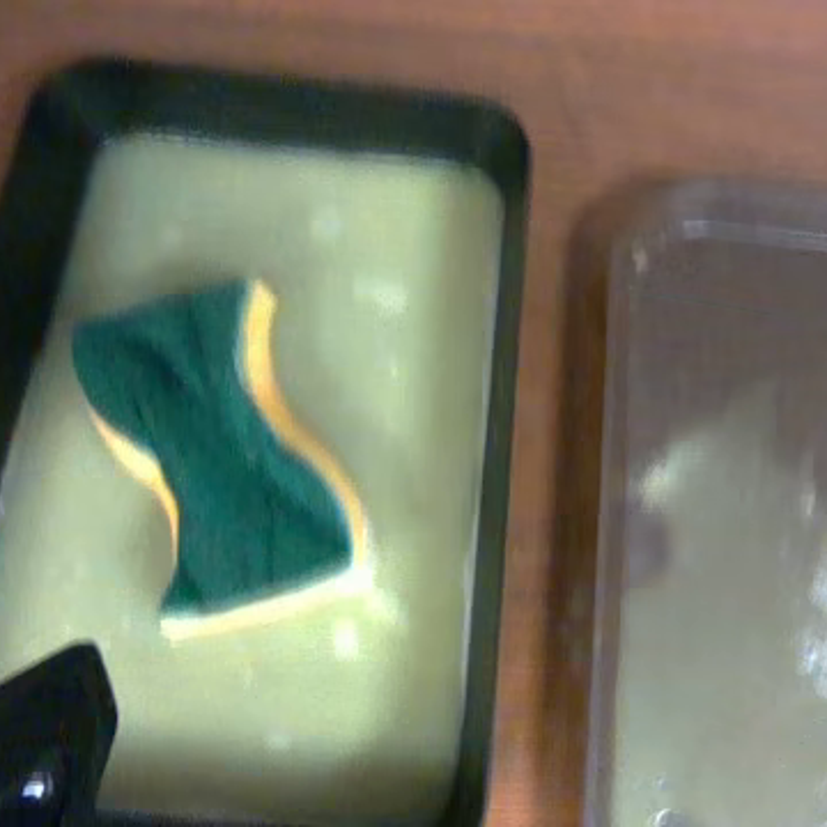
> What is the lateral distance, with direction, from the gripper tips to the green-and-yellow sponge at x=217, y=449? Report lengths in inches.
3.5 inches to the left
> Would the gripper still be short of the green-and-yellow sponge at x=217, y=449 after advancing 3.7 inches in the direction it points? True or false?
true
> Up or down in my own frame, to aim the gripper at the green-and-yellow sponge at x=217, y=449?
down
